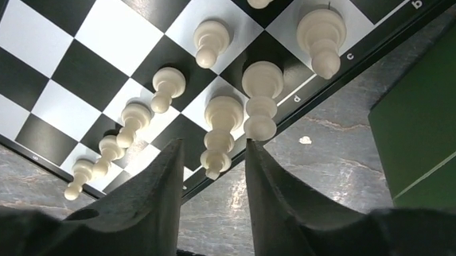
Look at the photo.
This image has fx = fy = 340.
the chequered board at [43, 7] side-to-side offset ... 8 centimeters left.
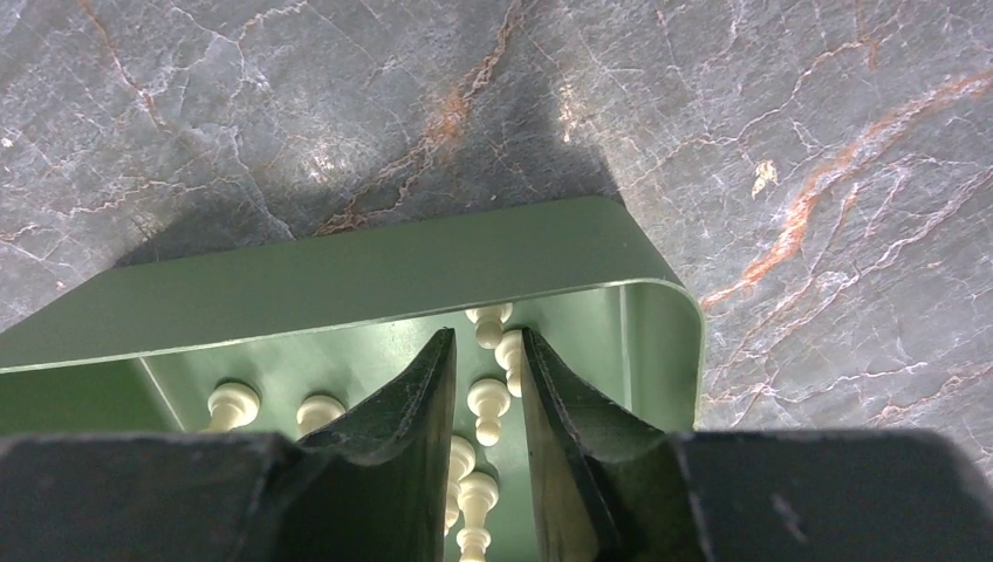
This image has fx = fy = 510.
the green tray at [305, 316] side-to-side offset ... 4 centimeters left.
